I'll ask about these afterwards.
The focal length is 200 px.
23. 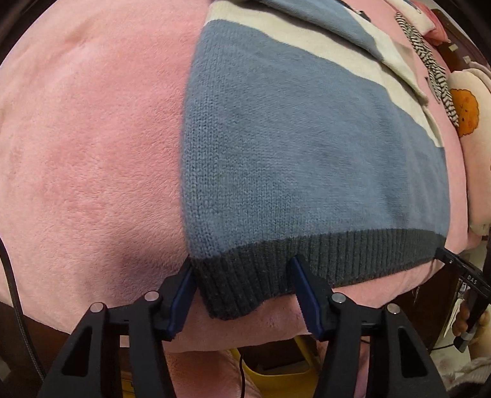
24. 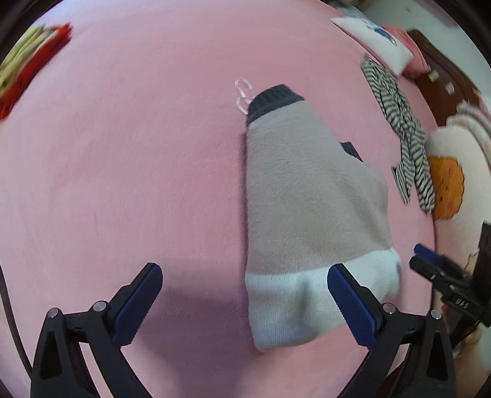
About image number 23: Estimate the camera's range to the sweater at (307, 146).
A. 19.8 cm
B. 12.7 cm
B
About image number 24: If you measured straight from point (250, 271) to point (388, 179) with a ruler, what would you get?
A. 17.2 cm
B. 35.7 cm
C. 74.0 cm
B
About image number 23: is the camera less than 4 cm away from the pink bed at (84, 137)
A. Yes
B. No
B
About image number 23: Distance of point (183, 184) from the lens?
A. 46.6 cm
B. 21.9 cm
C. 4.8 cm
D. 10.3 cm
D
